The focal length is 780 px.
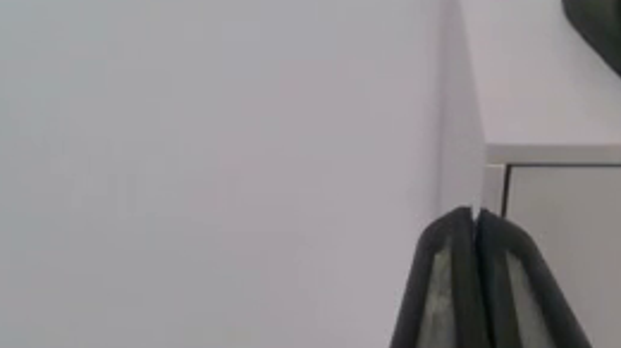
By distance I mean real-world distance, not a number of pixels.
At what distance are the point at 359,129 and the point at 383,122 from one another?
0.019 meters

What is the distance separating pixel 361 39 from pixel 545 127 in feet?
0.918

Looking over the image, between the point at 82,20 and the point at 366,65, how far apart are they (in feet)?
0.647

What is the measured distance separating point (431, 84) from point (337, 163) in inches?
3.83

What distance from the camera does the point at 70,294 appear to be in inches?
27.61

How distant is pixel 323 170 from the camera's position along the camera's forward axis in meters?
0.617

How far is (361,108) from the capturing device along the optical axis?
1.924ft

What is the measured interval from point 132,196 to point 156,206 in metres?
0.020

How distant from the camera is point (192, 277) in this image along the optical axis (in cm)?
68.2

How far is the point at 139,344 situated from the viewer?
0.728 meters

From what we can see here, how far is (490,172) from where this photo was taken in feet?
0.980

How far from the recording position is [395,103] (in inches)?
22.90

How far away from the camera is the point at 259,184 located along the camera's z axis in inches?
24.72

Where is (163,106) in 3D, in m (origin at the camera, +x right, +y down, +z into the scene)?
(-0.106, -0.048, 0.600)

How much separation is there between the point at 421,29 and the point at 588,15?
20.4 cm

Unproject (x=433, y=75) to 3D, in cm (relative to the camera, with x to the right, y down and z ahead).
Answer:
(8.8, -7.0, 56.2)

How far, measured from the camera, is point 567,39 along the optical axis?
37.3 cm

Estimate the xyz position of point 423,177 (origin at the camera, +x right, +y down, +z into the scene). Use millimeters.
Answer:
(89, 3, 610)
